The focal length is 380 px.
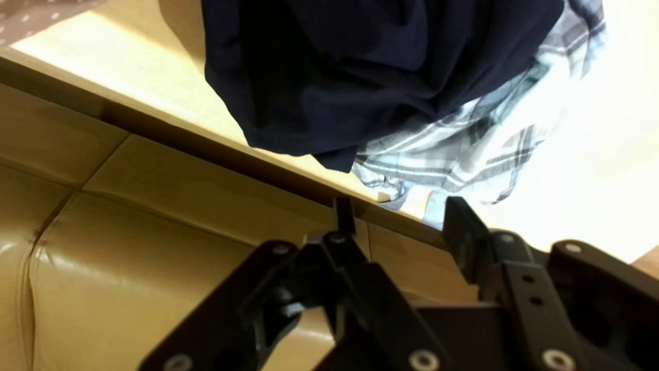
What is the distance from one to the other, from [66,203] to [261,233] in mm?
325

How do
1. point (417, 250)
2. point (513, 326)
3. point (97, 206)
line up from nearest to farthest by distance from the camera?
point (513, 326), point (97, 206), point (417, 250)

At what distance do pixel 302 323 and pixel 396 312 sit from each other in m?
0.65

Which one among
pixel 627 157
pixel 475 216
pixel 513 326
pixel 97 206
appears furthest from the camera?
pixel 97 206

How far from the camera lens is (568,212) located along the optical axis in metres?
0.50

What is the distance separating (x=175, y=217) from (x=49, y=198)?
188 mm

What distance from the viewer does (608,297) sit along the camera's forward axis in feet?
0.36

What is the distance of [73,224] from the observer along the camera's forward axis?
59.0cm

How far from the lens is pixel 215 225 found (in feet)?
2.32

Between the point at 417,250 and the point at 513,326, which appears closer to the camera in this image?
the point at 513,326

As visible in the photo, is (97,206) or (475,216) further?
(97,206)

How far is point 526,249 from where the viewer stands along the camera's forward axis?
12.1 cm

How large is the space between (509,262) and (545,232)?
19.00 inches

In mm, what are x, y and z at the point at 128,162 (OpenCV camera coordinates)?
(-381, -46, 711)

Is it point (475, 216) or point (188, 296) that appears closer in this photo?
point (475, 216)

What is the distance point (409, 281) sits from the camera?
86.6 cm

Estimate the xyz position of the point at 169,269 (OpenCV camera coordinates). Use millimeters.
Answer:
(-267, 136, 623)

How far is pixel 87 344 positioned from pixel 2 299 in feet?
0.54

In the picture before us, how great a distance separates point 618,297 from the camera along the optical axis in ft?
0.34

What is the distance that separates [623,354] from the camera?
10.4cm

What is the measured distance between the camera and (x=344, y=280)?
0.10 metres

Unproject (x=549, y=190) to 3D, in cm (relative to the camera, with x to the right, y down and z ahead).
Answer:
(27.3, 0.4, 47.5)

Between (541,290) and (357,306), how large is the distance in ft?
0.15
